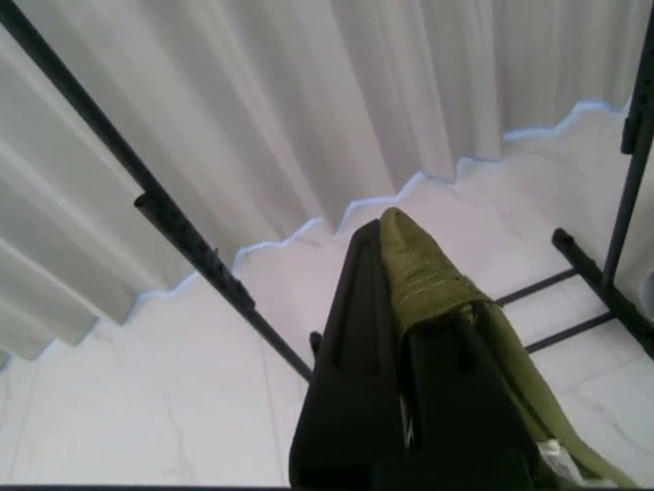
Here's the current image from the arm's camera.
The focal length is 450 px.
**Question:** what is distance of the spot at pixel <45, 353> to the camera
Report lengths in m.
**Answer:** The spot at pixel <45, 353> sits about 1.560 metres away.

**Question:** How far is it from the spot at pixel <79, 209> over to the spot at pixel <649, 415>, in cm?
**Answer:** approx 148.9 centimetres

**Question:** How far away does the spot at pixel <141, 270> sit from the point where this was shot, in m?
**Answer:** Looks like 1.483 metres.

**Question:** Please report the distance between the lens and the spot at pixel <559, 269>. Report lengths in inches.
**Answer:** Looks like 43.9 inches.

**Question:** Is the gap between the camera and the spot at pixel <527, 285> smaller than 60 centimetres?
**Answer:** No

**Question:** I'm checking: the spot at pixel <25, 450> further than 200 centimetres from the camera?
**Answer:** No

